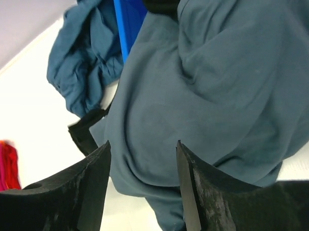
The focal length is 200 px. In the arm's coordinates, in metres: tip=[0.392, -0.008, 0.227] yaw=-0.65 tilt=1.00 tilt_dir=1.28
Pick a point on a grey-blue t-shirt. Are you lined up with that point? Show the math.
Grey-blue t-shirt: at (216, 76)
Going straight down, the gripper lands at: (208, 138)
Gap right in the picture ≈ 0.039 m
Gap up in the picture ≈ 0.069 m
Picture right, in the arm's axes = (cos(yaw), sin(yaw)) = (cos(-0.65), sin(-0.65)) = (0.796, -0.605)
Picture up, in the arm's axes = (-sin(yaw), cos(yaw)) = (0.605, 0.796)
Move = gap right * picture right + gap up * picture up = 0.039 * (0.796, -0.605) + 0.069 * (0.605, 0.796) = (0.073, 0.031) m
Goal = tip + move = (0.392, -0.008) + (0.073, 0.031) = (0.465, 0.023) m
Distance to move = sqrt(0.073^2 + 0.031^2) = 0.079 m
Lined up (within 0.02 m)? 0.079 >= 0.02, so no
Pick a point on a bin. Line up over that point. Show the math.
Bin: at (129, 20)
Going straight down, the gripper lands at: (208, 138)
Gap right in the picture ≈ -0.098 m
Gap up in the picture ≈ 0.189 m
Picture right, in the arm's axes = (cos(yaw), sin(yaw)) = (cos(-0.65), sin(-0.65)) = (0.796, -0.605)
Picture up, in the arm's axes = (-sin(yaw), cos(yaw)) = (0.605, 0.796)
Move = gap right * picture right + gap up * picture up = -0.098 * (0.796, -0.605) + 0.189 * (0.605, 0.796) = (0.036, 0.210) m
Goal = tip + move = (0.392, -0.008) + (0.036, 0.210) = (0.428, 0.202) m
Distance to move = sqrt(0.036^2 + 0.210^2) = 0.213 m
Lined up before the move (within 0.02 m)? 0.213 >= 0.02, so no
